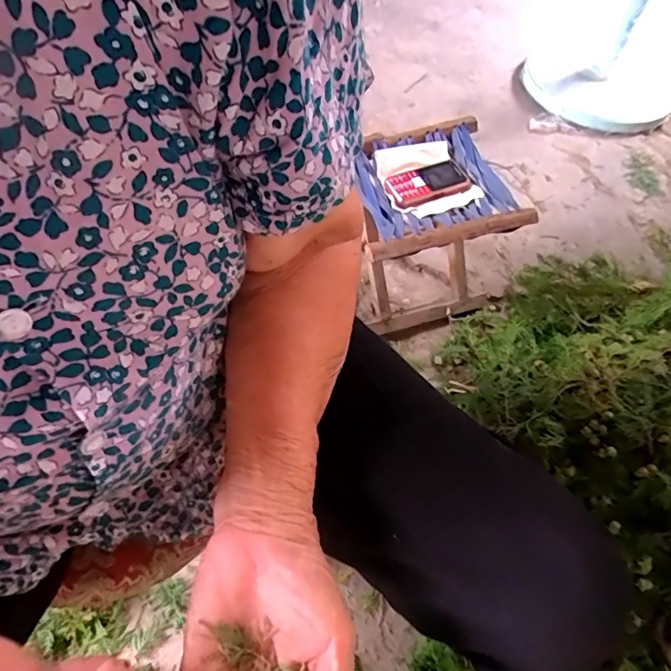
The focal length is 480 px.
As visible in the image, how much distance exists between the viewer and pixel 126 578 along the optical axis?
0.381m

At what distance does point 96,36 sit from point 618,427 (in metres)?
0.632

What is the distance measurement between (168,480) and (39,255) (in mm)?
190

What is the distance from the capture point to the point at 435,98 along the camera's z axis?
3.991ft

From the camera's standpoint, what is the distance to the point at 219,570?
25.4 centimetres

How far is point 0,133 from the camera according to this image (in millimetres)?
164

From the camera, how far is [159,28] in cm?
17.1

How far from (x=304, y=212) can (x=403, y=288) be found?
2.263 feet

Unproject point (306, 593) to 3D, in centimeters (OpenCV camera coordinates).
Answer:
(-1.5, 13.0, 24.2)

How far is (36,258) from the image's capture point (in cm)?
19.3

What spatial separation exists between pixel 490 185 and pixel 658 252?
44.9 centimetres

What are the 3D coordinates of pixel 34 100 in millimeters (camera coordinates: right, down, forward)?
(-101, -79, 162)

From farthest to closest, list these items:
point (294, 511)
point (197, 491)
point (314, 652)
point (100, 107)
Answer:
point (197, 491) > point (294, 511) > point (314, 652) > point (100, 107)

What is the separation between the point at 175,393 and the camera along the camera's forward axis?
27.9cm

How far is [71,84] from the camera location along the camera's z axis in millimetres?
162

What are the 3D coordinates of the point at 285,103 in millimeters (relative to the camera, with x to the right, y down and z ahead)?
(-20, -95, 196)

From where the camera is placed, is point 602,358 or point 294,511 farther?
point 602,358

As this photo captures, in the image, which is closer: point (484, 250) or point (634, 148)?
point (484, 250)

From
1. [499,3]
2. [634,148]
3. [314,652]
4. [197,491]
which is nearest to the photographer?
[314,652]

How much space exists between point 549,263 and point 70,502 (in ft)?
2.950

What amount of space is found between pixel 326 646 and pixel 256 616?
1.60 inches

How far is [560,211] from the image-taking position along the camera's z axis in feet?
3.362

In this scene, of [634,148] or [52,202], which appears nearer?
[52,202]
